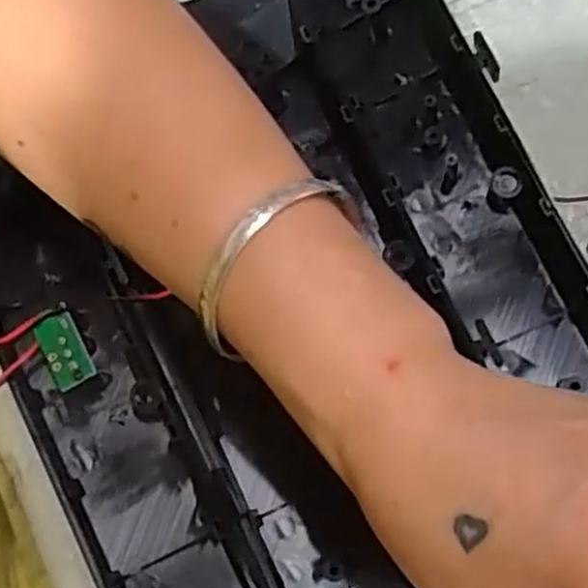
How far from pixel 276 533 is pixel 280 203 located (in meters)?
0.13

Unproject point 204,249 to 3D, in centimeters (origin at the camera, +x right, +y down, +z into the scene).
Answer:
(-2.4, -1.1, 21.0)

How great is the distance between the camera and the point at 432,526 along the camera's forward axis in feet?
0.55

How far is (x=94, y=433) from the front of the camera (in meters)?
0.29

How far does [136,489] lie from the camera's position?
27.8 cm

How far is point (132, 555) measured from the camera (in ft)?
0.88

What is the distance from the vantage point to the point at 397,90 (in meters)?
0.33

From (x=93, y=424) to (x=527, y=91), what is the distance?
22.1 centimetres

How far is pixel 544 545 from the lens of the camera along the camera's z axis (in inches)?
5.92

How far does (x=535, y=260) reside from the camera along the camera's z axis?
0.30 meters

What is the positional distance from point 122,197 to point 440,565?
0.13 meters

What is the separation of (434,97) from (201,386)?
0.496 ft

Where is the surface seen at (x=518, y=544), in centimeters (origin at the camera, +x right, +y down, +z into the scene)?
(4.7, 5.3, 15.4)

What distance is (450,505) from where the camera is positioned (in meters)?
0.17

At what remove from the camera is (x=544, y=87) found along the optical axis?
0.33 m

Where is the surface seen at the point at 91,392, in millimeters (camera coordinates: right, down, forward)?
(-77, 38, 290)
